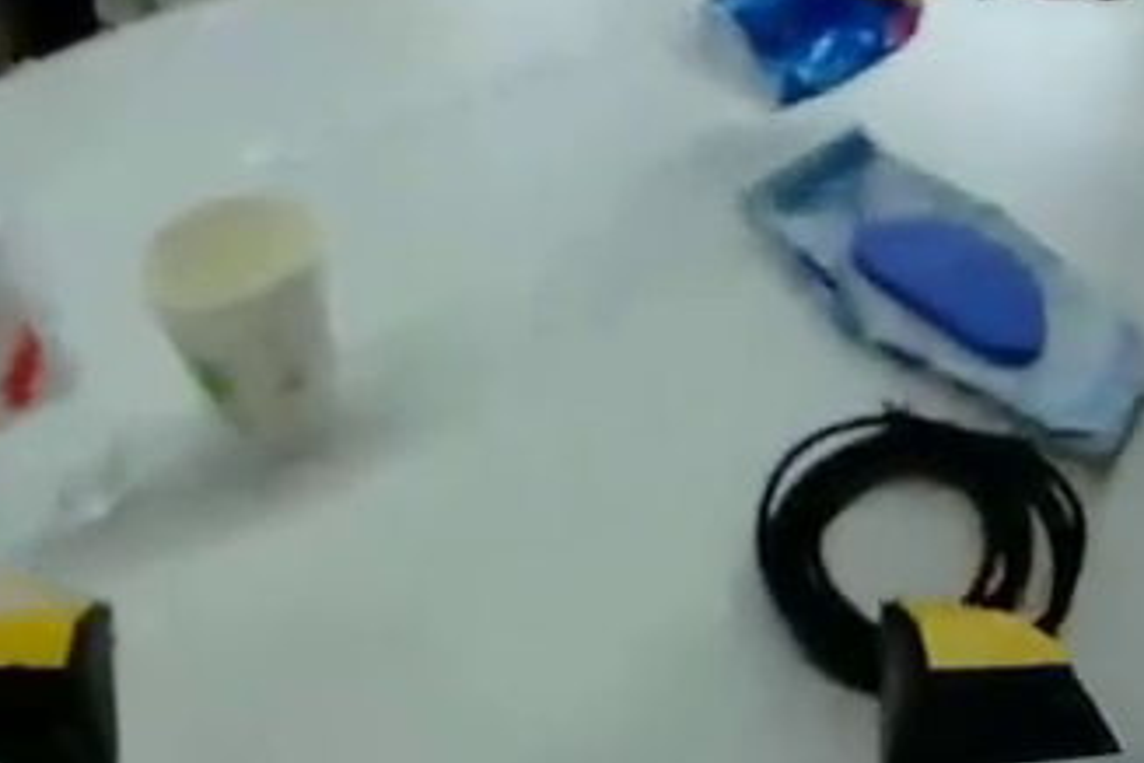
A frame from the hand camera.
**Question:** Does the paper cup appear to the left or to the right of the blue plastic bag at (799, 26) in the frame?
**Answer:** left

**Question:** Quick one: in the image, is the paper cup down or up from the blue plastic bag at (799, 26)?
**Answer:** down

**Question:** The paper cup is the goal; which way does the blue plastic bag at (799, 26) move relative to the camera: farther or closer?
**Answer:** closer

